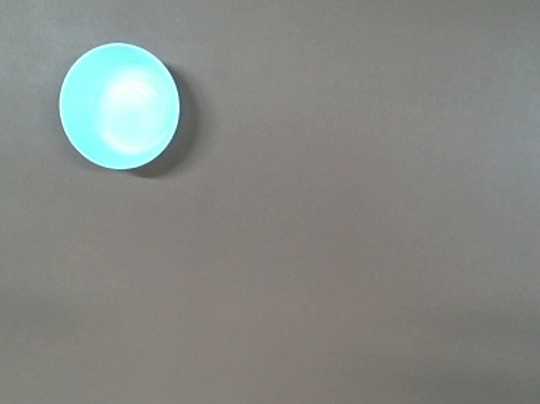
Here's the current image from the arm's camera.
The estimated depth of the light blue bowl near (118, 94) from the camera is 570 millimeters.
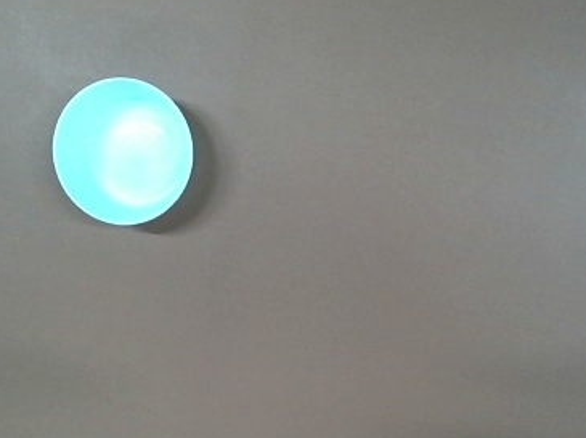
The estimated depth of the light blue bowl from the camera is 553 millimeters.
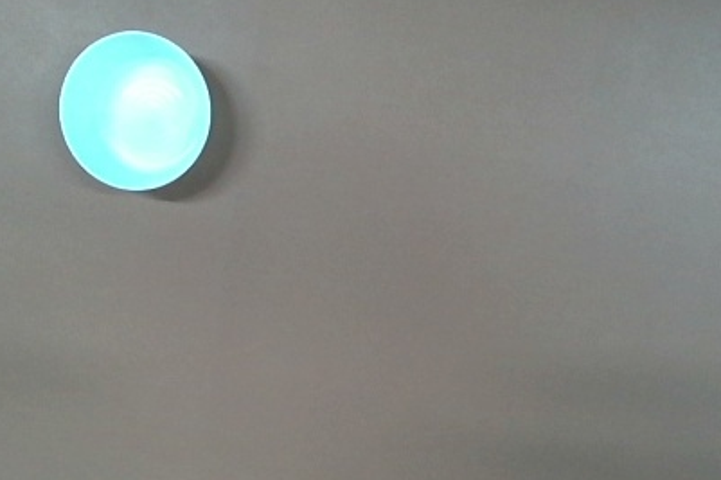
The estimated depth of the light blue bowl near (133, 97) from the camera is 570 millimeters.
